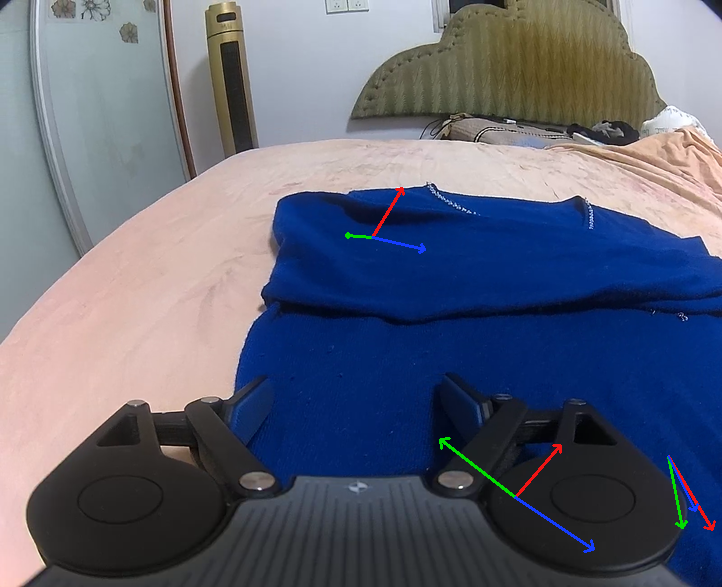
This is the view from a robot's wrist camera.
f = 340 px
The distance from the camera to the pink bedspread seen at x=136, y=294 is 9.1 inches.
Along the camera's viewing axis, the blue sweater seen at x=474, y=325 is 7.1 inches out.
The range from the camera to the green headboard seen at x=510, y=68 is 43.6 inches.
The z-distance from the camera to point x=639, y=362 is 5.6 inches.
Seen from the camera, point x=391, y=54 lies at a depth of 44.1 inches.
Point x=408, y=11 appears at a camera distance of 39.6 inches.
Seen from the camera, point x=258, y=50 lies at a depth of 41.9 inches.
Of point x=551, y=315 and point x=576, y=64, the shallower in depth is point x=551, y=315.
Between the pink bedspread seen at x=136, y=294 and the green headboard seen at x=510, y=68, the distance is 62.4 inches.
